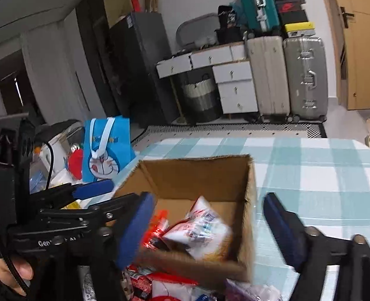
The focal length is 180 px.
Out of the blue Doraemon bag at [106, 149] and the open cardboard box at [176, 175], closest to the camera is the open cardboard box.
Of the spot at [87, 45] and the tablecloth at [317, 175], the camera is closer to the tablecloth at [317, 175].
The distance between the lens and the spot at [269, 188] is thirty-three centimetres.
